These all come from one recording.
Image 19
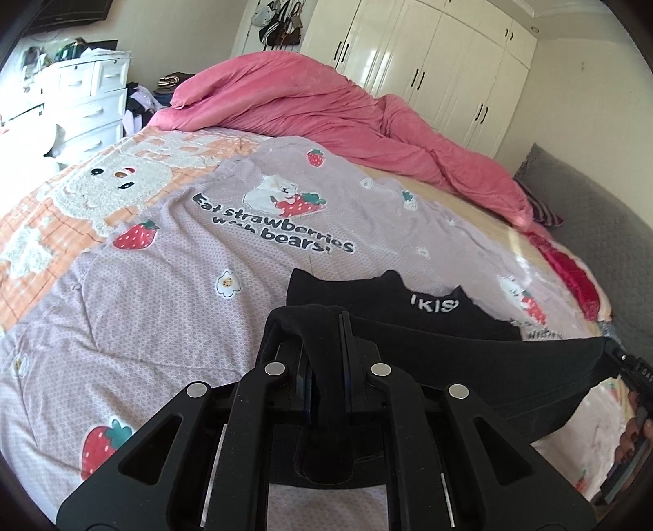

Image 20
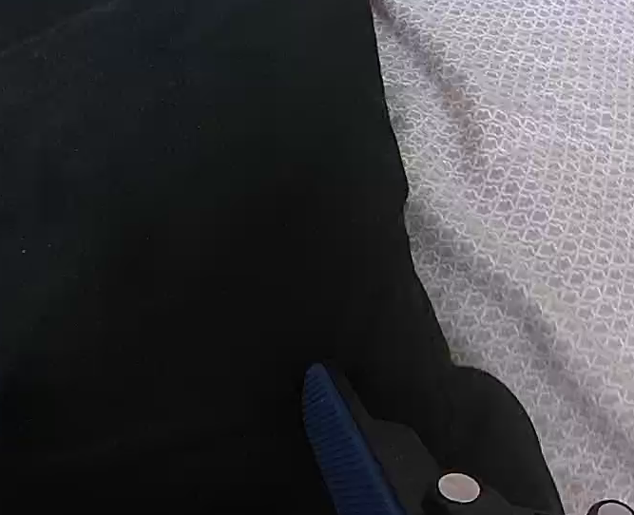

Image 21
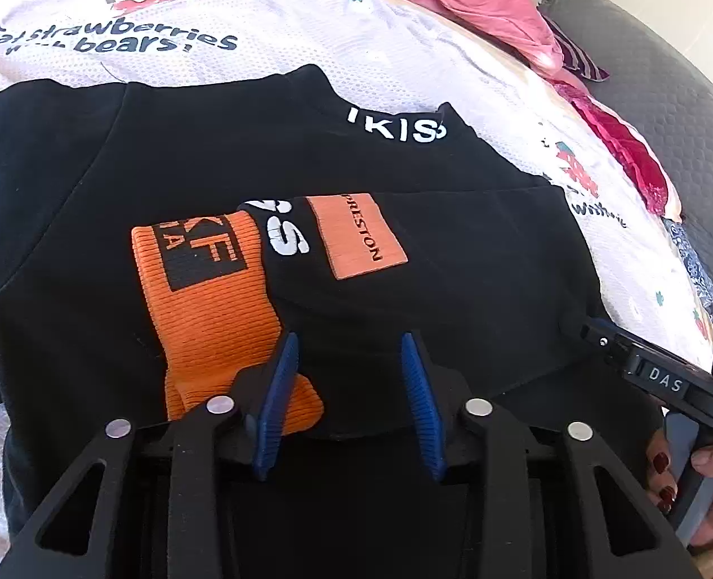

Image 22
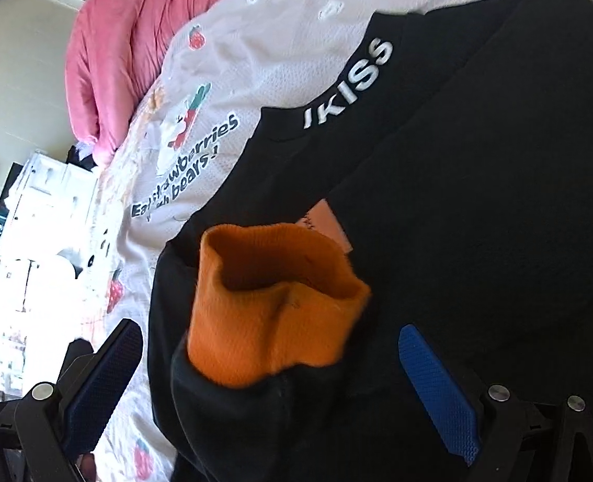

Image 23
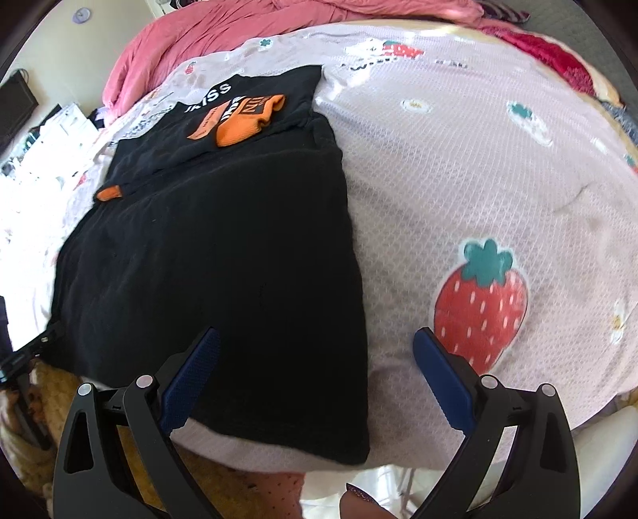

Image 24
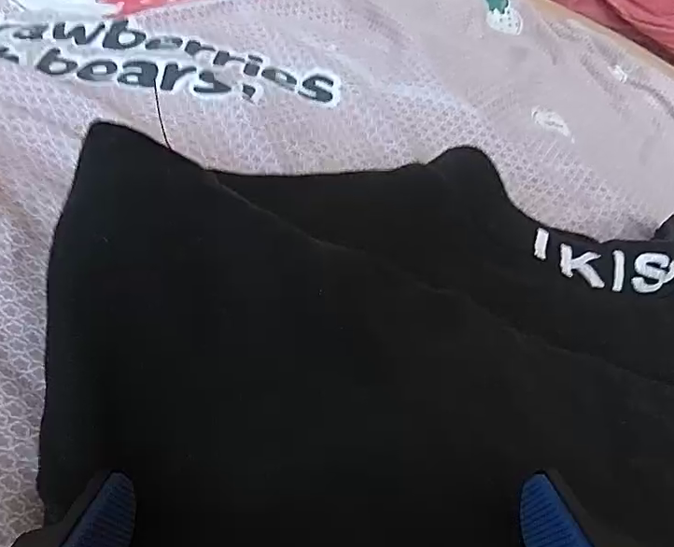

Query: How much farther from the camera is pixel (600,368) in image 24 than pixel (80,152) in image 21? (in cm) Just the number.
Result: 7.4
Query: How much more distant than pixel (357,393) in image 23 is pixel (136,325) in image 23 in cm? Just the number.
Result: 4.5
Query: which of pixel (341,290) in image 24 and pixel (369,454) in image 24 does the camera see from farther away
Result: pixel (341,290) in image 24
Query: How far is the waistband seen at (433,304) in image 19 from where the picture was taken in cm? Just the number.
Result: 33.6
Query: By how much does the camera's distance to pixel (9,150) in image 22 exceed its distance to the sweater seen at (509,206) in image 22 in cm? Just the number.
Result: 121.2
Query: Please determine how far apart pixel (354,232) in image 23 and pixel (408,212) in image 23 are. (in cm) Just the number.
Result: 3.5
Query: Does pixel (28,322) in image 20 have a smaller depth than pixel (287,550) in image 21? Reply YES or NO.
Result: NO
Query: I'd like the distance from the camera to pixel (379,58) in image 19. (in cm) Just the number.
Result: 182.8
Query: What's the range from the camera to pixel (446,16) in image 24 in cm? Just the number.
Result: 43.0
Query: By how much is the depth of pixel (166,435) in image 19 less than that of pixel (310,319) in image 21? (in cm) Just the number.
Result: 8.7
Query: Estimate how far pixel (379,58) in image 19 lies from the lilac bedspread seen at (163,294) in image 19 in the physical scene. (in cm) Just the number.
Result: 265.5
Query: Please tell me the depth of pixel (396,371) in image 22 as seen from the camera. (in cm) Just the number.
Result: 14.0
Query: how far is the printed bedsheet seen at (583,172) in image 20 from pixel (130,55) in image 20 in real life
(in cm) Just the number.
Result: 13.5
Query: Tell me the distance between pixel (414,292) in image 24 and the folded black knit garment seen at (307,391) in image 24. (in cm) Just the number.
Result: 5.1
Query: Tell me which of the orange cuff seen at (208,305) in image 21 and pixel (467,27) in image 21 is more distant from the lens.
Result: pixel (467,27) in image 21
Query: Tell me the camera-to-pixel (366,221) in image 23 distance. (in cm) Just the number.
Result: 14.2
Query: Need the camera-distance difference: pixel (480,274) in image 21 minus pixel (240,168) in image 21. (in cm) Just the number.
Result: 4.1
